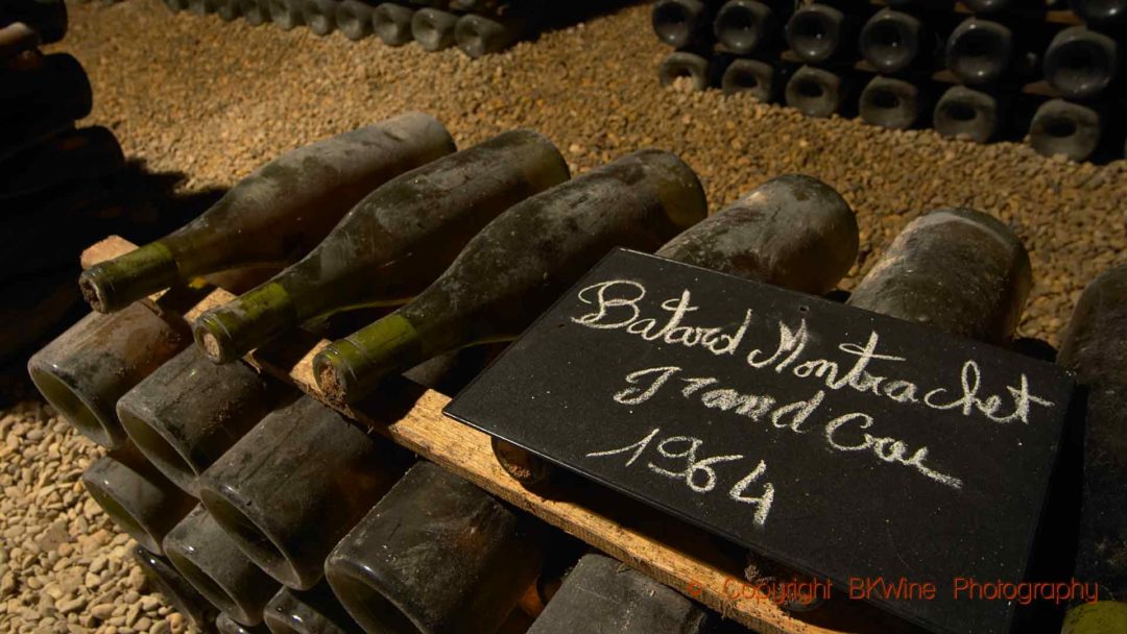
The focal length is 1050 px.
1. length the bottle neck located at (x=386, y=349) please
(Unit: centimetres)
8.3
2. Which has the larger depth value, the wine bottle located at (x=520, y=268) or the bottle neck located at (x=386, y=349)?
wine bottle
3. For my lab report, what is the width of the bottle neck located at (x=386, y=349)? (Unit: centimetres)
3.0
